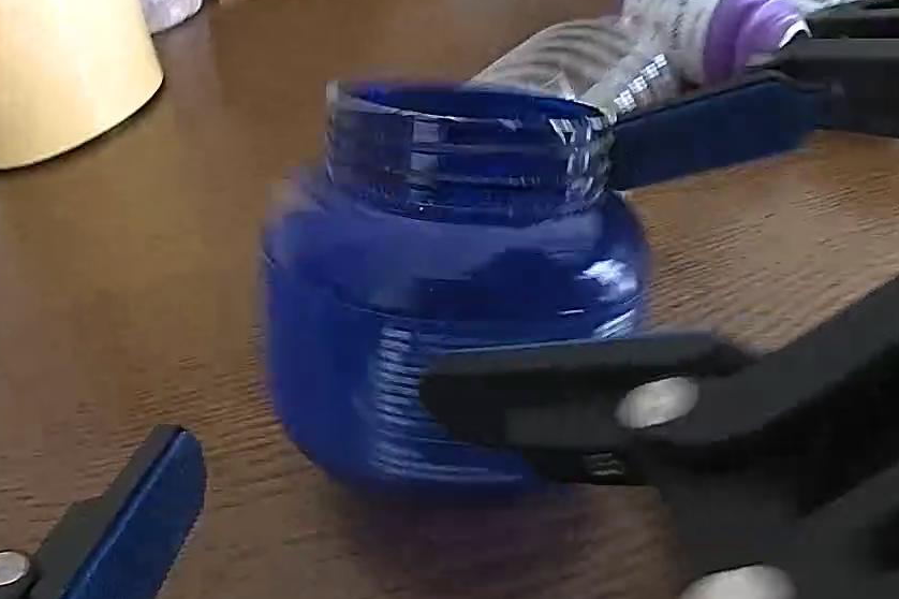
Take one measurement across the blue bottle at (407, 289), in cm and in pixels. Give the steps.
Actual span ≈ 7.9 cm
Edges: (264, 288), (645, 293)
Apparent span = √((645 − 264)² + (293 − 288)²) = 381 px
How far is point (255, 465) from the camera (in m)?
0.173
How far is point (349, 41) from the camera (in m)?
0.417
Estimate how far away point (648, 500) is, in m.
0.153
